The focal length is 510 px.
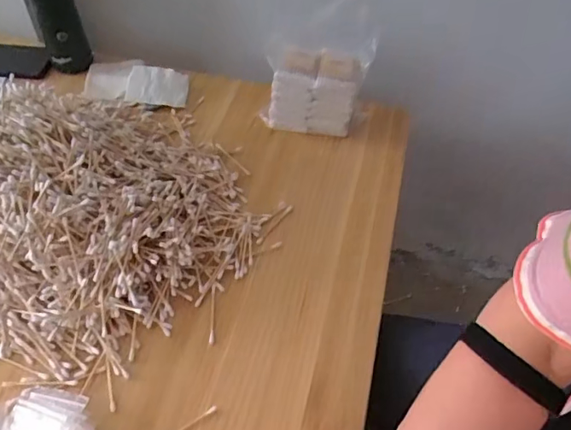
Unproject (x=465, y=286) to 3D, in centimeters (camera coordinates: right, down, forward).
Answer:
(34.9, 13.9, 97.8)

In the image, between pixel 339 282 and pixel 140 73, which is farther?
pixel 140 73

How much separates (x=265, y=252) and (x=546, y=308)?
318 mm

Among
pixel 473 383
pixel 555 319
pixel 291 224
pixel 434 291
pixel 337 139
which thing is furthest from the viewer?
pixel 434 291

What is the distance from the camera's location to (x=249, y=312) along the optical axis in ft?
1.71

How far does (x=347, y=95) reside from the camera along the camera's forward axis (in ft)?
1.93

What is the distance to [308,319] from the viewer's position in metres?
0.52

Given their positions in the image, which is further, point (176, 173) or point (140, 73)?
point (140, 73)

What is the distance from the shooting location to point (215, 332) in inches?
20.05

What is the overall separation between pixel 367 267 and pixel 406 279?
0.45 metres

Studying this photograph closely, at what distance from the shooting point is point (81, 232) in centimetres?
51.7

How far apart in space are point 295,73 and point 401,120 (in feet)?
0.54

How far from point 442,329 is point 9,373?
0.42 meters

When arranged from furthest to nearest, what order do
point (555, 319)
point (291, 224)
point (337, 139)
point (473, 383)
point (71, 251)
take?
point (337, 139)
point (291, 224)
point (71, 251)
point (473, 383)
point (555, 319)

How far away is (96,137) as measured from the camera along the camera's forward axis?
56.7 centimetres

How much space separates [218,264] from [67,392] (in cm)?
18.6

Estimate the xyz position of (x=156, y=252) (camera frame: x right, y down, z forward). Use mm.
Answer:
(-133, 39, 525)

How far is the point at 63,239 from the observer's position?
0.50 metres

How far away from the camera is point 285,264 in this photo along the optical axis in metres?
0.56

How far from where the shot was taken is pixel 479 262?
957 mm

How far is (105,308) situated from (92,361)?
0.166 feet

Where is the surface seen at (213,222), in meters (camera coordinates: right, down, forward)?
(-0.081, 0.009, 0.571)

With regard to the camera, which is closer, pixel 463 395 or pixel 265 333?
pixel 463 395
